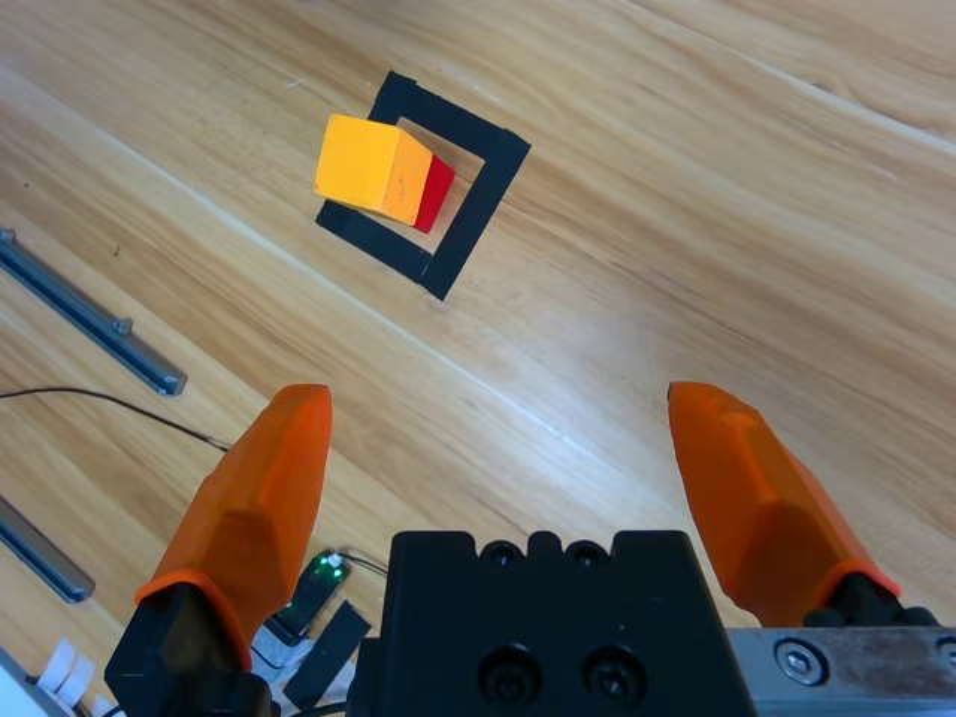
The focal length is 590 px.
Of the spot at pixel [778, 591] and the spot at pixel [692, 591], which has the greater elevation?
The spot at pixel [692, 591].
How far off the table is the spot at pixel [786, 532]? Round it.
Around 9 inches.
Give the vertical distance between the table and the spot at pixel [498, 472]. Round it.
Around 0 inches.
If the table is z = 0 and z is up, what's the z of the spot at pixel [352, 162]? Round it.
Around 3 inches.
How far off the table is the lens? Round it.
Around 13 inches.
